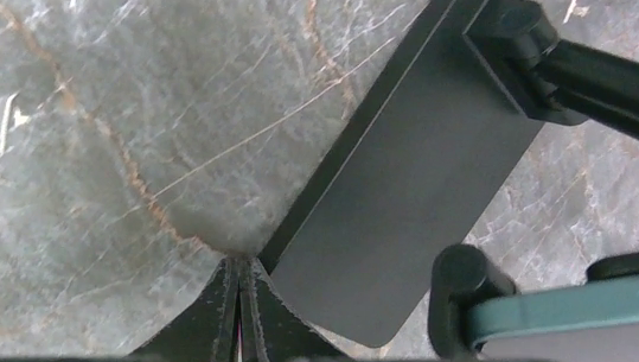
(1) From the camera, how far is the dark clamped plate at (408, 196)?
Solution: about 17.7 cm
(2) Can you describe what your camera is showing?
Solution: A dark, flat, rectangular plate with a black arm-like part at its upper end is seen over a grey marbled surface with brown and white veins, with dark ribbed gripper tips at the bottom edge and a grey-green edged piece at the lower right.
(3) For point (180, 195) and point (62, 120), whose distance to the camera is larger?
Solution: point (180, 195)
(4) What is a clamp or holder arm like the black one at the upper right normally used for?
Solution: It is normally used to grip something and hold it in place.
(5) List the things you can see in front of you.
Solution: I can see a dark flat plate, black arm-like parts, a grey-green edged piece, dark ribbed gripper tips and a veined grey stone-like surface.
